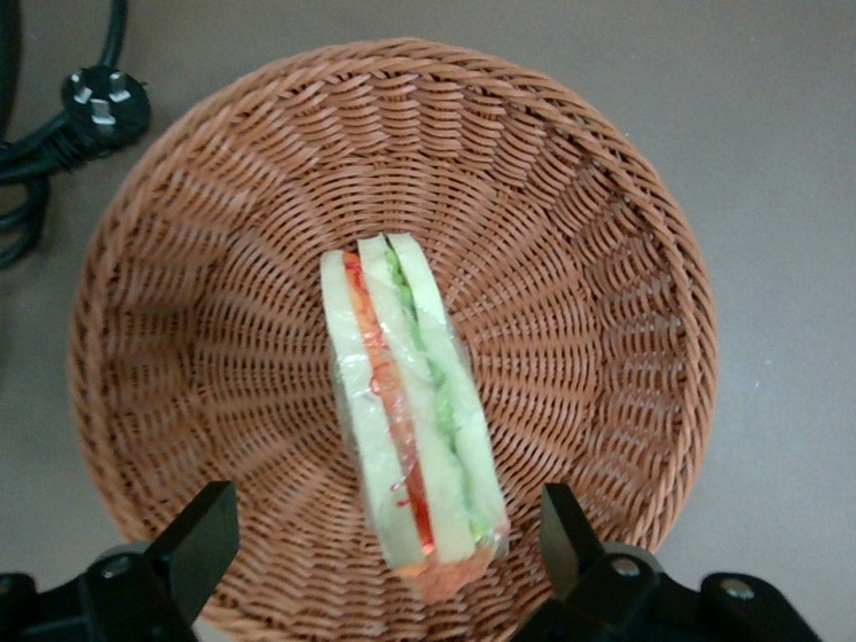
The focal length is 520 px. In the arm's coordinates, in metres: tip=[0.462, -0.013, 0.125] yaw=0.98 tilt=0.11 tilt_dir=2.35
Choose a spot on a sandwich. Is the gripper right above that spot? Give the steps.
Sandwich: pixel (408, 413)
Going straight down, the gripper lands at: (394, 480)
Offset right in the picture ≈ 0.005 m
Offset up in the picture ≈ 0.020 m
Picture right, in the arm's axes = (cos(yaw), sin(yaw)) = (cos(0.98), sin(0.98)) = (0.557, 0.830)
Picture up, in the arm's axes = (-sin(yaw), cos(yaw)) = (-0.830, 0.557)
Move = offset right × picture right + offset up × picture up = 0.005 × (0.557, 0.830) + 0.020 × (-0.830, 0.557) = (-0.014, 0.015) m
Goal = tip + move = (0.462, -0.013) + (-0.014, 0.015) = (0.448, 0.002) m
Distance to move = √((-0.014)² + 0.015²) = 0.021 m
Lined up (within 0.02 m)? 0.021 ≥ 0.02, so no
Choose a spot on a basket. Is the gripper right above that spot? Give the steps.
Basket: pixel (603, 269)
Going straight down, the gripper lands at: (394, 480)
Offset right in the picture ≈ 0.102 m
Offset up in the picture ≈ 0.076 m
Picture right, in the arm's axes = (cos(yaw), sin(yaw)) = (cos(0.98), sin(0.98)) = (0.557, 0.830)
Picture up, in the arm's axes = (-sin(yaw), cos(yaw)) = (-0.830, 0.557)
Move = offset right × picture right + offset up × picture up = 0.102 × (0.557, 0.830) + 0.076 × (-0.830, 0.557) = (-0.006, 0.127) m
Goal = tip + move = (0.462, -0.013) + (-0.006, 0.127) = (0.456, 0.114) m
Distance to move = √((-0.006)² + 0.127²) = 0.127 m
Lined up (within 0.02 m)? 0.127 ≥ 0.02, so no
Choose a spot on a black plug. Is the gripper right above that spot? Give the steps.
Black plug: pixel (104, 102)
Going straight down, the gripper lands at: (394, 480)
Offset right in the picture ≈ -0.140 m
Offset up in the picture ≈ 0.157 m
Picture right, in the arm's axes = (cos(yaw), sin(yaw)) = (cos(0.98), sin(0.98)) = (0.557, 0.830)
Picture up, in the arm's axes = (-sin(yaw), cos(yaw)) = (-0.830, 0.557)
Move = offset right × picture right + offset up × picture up = -0.140 × (0.557, 0.830) + 0.157 × (-0.830, 0.557) = (-0.208, -0.029) m
Goal = tip + move = (0.462, -0.013) + (-0.208, -0.029) = (0.254, -0.042) m
Distance to move = √((-0.208)² + (-0.029)²) = 0.210 m
Lined up (within 0.02 m)? 0.210 ≥ 0.02, so no
